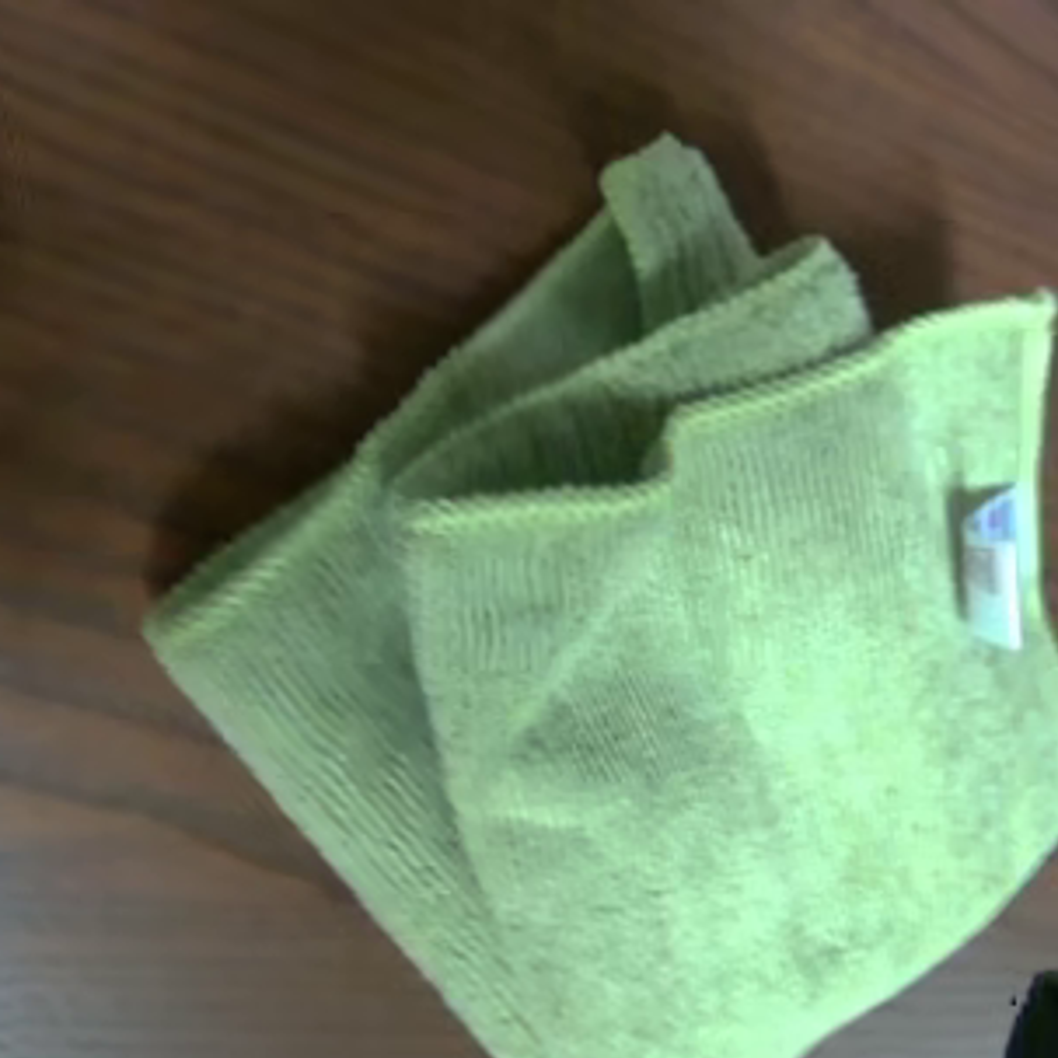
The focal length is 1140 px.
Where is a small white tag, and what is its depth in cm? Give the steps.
Pixel: (989, 529)
Endpoints: (988, 501), (994, 644)
Size in the image = √((994 - 988)² + (644 - 501)²) = 143 px
Real size ≈ 2.7 cm
Depth = focal length · real size / size in the image = 1140 · 2.7 / 143 = 21.5 cm
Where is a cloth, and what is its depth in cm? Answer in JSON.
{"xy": [584, 665], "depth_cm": 18.1}
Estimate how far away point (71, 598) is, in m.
0.183
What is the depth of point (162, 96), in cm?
17.6
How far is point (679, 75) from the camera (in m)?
0.213
